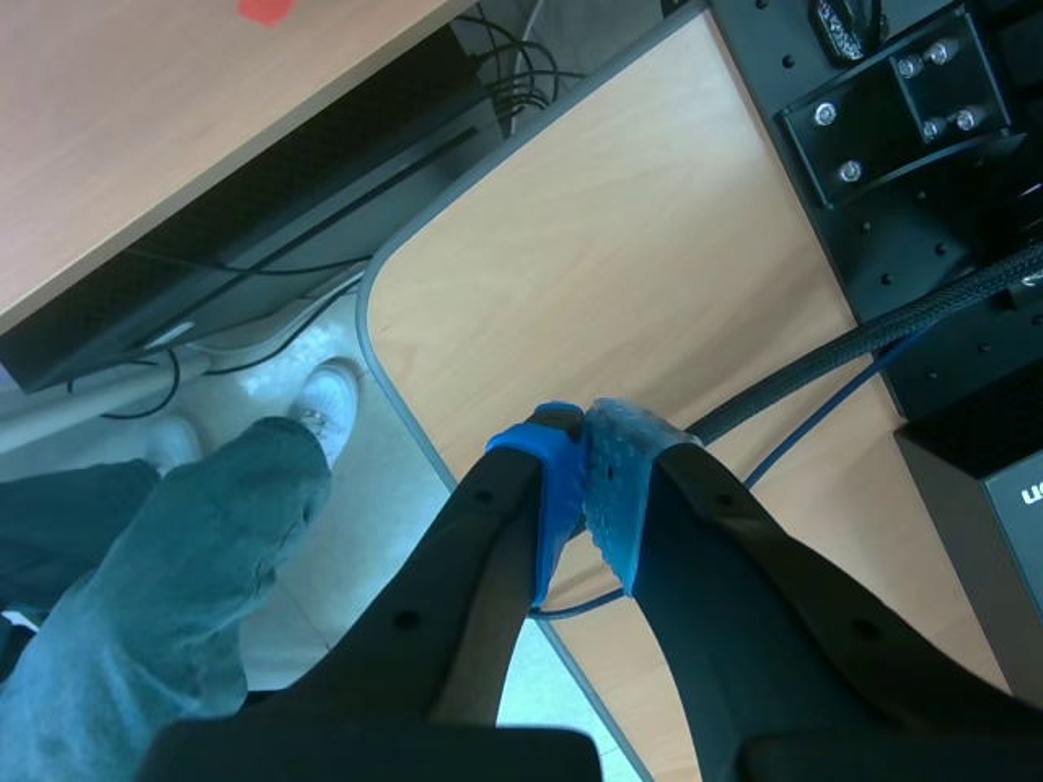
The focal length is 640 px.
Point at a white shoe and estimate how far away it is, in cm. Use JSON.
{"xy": [323, 408], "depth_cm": 107.7}
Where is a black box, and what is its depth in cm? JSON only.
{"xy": [972, 455], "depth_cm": 31.4}
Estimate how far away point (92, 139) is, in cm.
34.6
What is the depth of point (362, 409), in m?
1.13
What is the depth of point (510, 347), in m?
0.35
